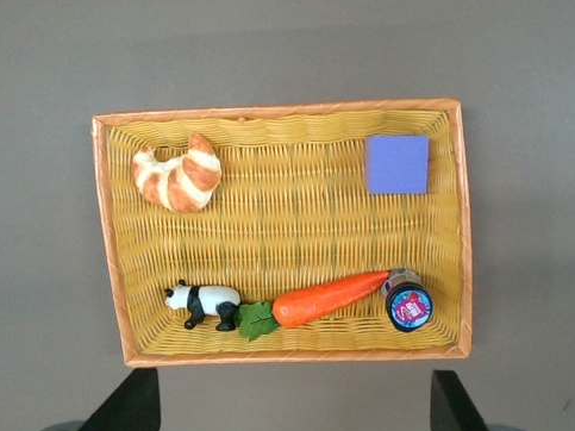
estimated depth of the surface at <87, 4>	56.3 cm
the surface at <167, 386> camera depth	60.6 cm
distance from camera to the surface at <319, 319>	56.0 cm
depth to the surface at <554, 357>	55.1 cm
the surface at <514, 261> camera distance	54.3 cm
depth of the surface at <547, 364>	55.2 cm
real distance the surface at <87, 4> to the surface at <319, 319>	46.5 cm
